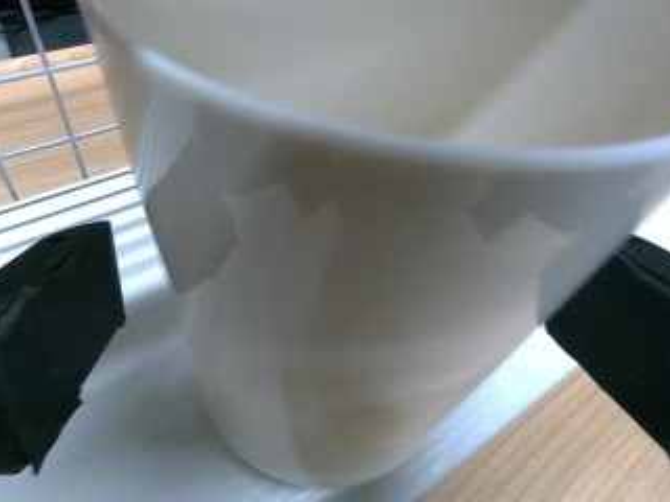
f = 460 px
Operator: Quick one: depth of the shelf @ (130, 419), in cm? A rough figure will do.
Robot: roughly 12 cm
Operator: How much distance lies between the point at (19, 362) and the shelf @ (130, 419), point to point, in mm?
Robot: roughly 70 mm
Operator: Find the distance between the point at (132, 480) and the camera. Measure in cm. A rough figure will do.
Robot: roughly 11 cm
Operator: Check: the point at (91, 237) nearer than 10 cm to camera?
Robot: yes
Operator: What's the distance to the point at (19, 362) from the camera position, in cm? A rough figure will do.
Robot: roughly 6 cm
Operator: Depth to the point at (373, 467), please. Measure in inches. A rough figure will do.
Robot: roughly 4 in
